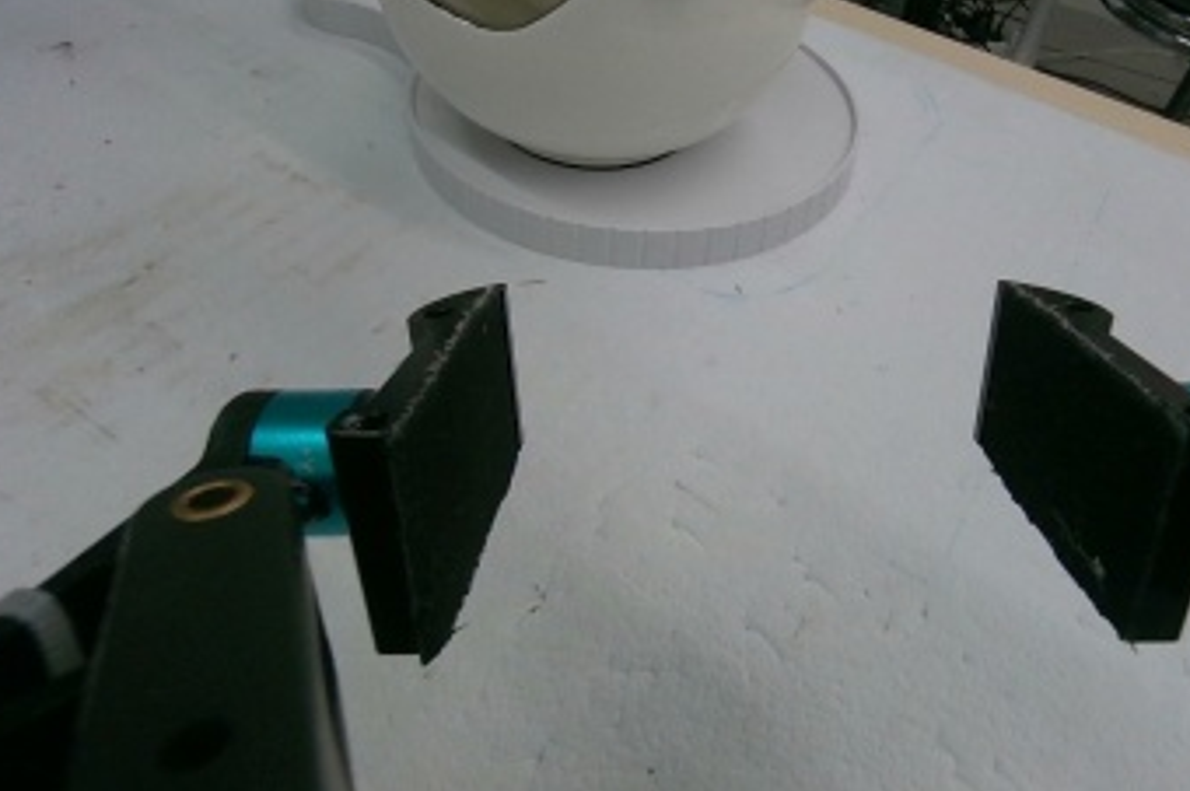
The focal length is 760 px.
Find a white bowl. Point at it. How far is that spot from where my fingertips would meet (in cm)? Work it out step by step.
Where the fingertips would meet: at (748, 421), depth ≈ 11.2 cm
White bowl: at (610, 82), depth ≈ 20.3 cm
Ahead = object depth - fingertip depth = 20.3 - 11.2 = 9.1 cm
Right of the fingertips ≈ -3.0 cm
Down from the fingertips ≈ -8.5 cm
Total distance = √(ahead² + right² + down²) = √(9.1² + (-3.0)² + (-8.5)²) = 12.8 cm
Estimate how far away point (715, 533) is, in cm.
18.3
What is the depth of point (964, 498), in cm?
19.7
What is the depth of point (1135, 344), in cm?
24.1
